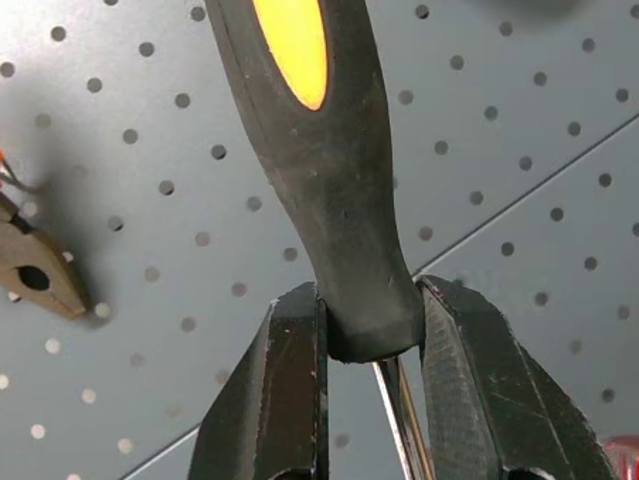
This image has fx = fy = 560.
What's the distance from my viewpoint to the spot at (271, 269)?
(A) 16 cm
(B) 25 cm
(B)
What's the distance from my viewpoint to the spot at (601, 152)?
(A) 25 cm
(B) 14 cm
(A)
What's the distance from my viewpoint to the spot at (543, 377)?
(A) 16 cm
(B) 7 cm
(B)
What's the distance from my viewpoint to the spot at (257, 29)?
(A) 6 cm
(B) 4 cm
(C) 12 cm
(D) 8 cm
(D)
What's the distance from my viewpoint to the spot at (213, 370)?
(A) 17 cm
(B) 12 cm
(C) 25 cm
(C)
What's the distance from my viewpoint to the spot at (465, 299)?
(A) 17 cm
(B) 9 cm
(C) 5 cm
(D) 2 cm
(B)
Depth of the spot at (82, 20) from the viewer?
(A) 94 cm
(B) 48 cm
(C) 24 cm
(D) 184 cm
(C)
